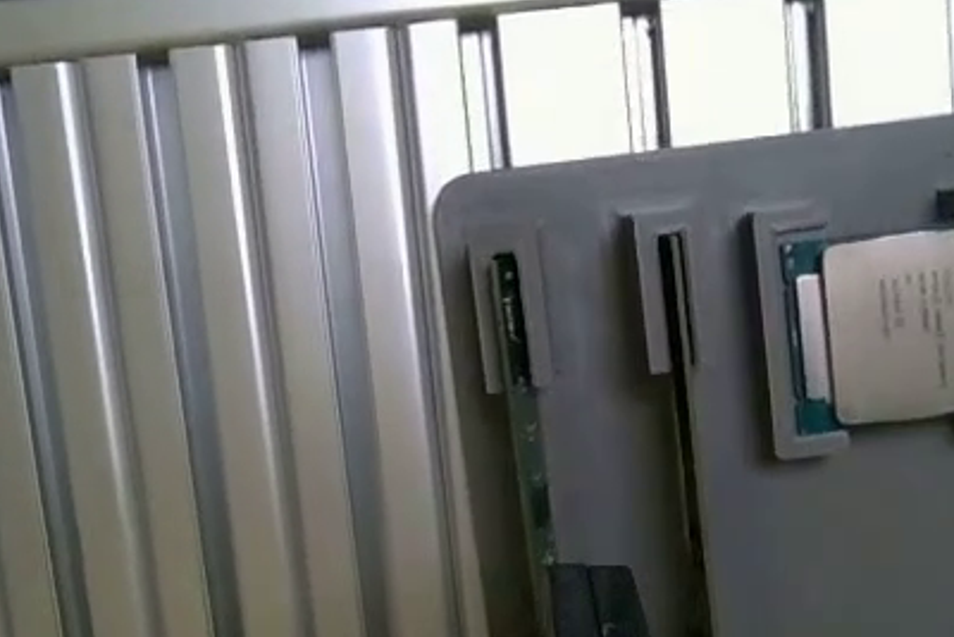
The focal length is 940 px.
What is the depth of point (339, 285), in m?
0.238
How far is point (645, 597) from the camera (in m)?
0.235
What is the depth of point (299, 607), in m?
0.246
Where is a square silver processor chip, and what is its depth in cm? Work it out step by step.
Location: (907, 294)
Endpoints: (902, 235), (920, 418)
Span in pixels = sqrt((920 - 902)^2 + (418 - 235)^2) = 184 px
Real span ≈ 4.2 cm
Depth = focal length * real span / span in pixels = 940 * 4.2 / 184 = 21.5 cm
